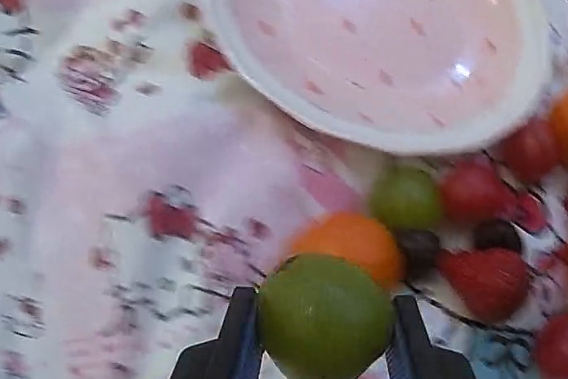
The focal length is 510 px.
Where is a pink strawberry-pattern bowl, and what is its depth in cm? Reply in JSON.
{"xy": [389, 22], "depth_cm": 28.0}
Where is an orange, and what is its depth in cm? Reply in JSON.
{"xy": [352, 236], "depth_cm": 19.3}
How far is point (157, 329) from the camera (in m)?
0.188
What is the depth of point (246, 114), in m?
0.227
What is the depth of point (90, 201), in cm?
19.4
